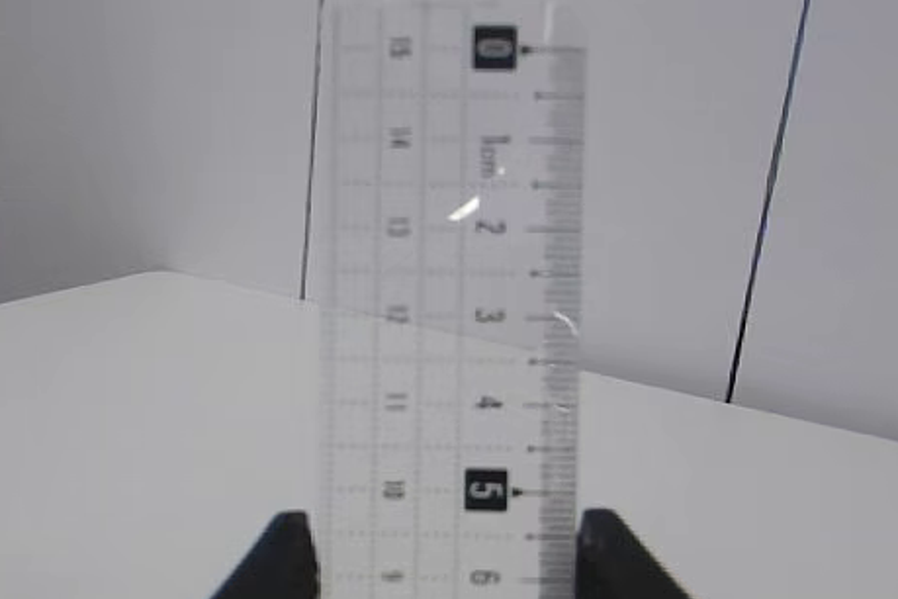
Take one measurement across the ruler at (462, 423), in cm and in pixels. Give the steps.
Physical size ≈ 3.1 cm
Edge pixels: (325, 421), (573, 426)
Size in pixels = sqrt((573 - 325)^2 + (426 - 421)^2) = 248 px
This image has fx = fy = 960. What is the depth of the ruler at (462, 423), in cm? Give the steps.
Depth = focal length * physical size / size in pixels = 960 * 3.1 / 248 = 12.0 cm
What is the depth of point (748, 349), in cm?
76.2
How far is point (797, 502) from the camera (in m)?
0.578
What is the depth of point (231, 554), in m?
0.449
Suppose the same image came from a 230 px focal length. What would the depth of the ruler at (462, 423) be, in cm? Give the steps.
Depth = focal length * physical size / size in pixels = 230 * 3.1 / 248 = 2.9 cm
